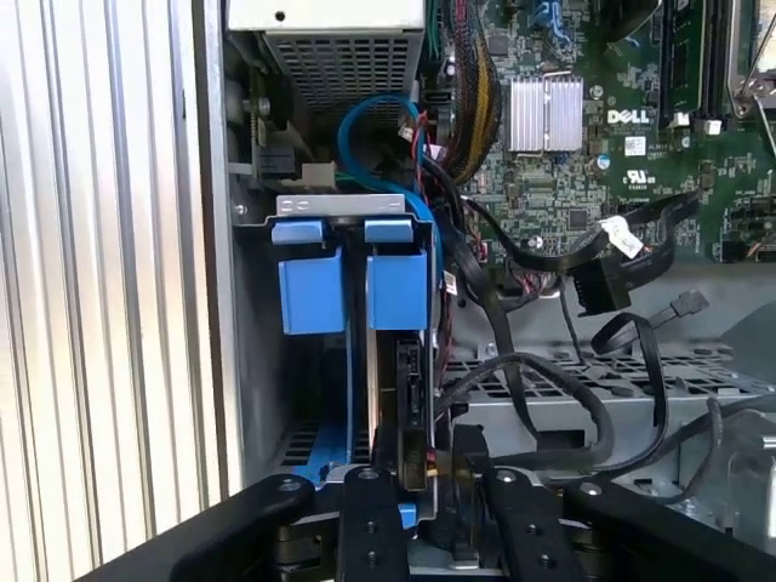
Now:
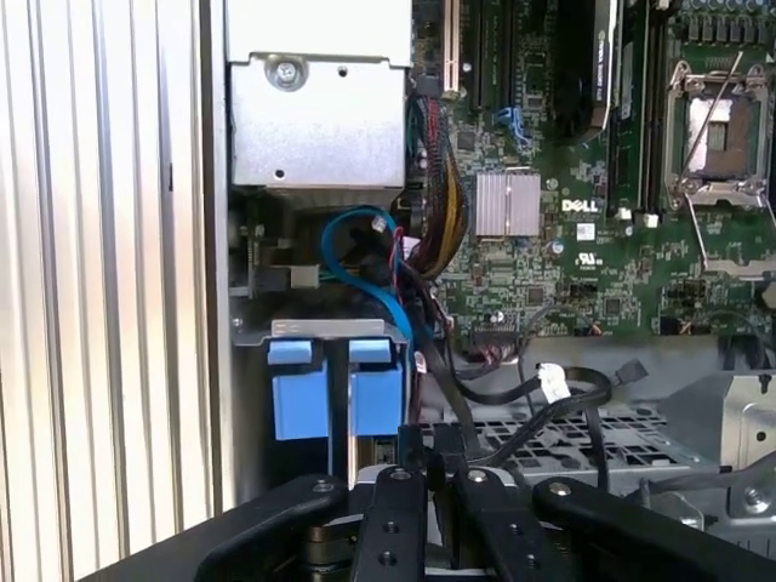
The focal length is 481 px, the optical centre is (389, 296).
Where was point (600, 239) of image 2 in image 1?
[652, 154]
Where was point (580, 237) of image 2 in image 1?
[628, 152]
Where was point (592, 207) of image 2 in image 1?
[642, 118]
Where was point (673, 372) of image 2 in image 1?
[737, 307]
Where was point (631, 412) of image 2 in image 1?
[687, 353]
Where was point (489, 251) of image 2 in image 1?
[525, 170]
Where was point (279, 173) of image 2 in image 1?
[279, 16]
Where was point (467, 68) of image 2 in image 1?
out of view
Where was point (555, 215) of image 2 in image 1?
[600, 127]
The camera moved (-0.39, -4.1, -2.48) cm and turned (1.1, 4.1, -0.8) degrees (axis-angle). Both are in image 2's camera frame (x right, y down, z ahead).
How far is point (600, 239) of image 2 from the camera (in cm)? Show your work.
Match in image 1: (652, 154)
Lens distortion: small
Corrected for the turn = (652, 154) rotated by (-1.1, -4.1, 0.8) degrees = (609, 172)
Shift in y = 172 - 239 = -67 px
Pixels from centre = 172 - 296 = -124 px
Depth = (focal length * move down - pixels from centre * move ahead) / shift = (481 * (-4.1) - (-124) * (-2.48)) / (-67) = (-1972.1 - 307.52) / (-67) = -2279.62 / (-67) = 34.0 cm
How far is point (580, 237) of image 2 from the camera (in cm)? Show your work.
Match in image 1: (628, 152)
Lens distortion: small
Corrected for the turn = (628, 152) rotated by (-1.1, -4.1, 0.8) degrees = (587, 169)
Shift in y = 169 - 237 = -68 px
Pixels from centre = 169 - 296 = -127 px
Depth = (focal length * move down - pixels from centre * move ahead) / shift = (481 * (-4.1) - (-127) * (-2.48)) / (-68) = (-1972.1 - 314.96) / (-68) = -2287.06 / (-68) = 33.6 cm
